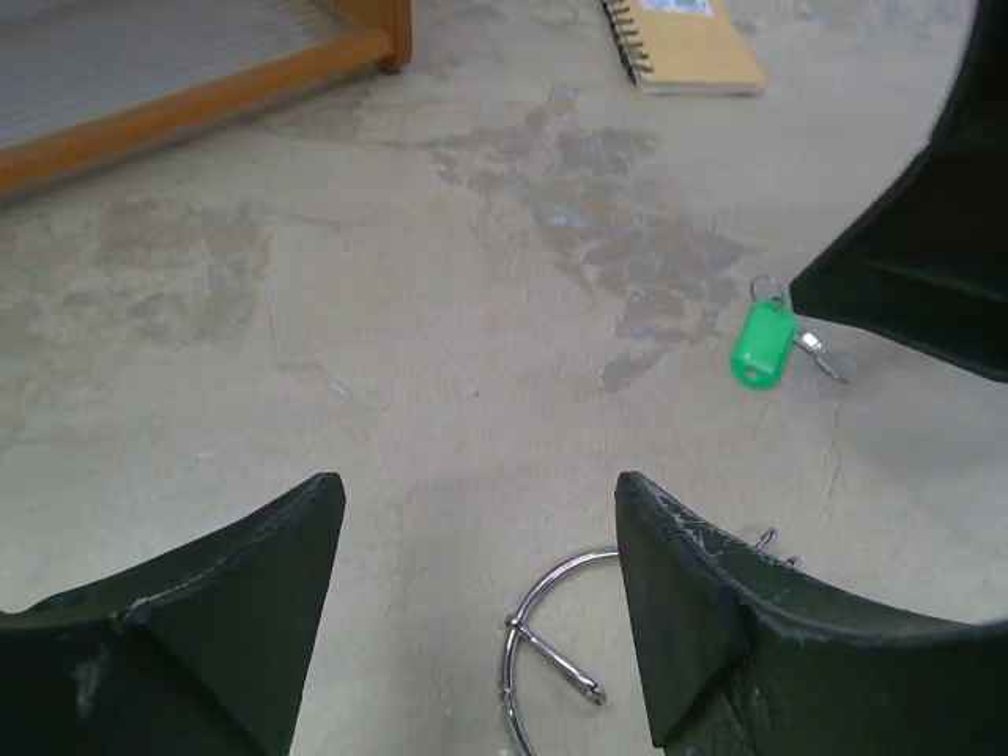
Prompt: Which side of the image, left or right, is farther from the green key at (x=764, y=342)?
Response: left

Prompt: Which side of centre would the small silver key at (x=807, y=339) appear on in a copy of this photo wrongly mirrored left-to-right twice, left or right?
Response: right

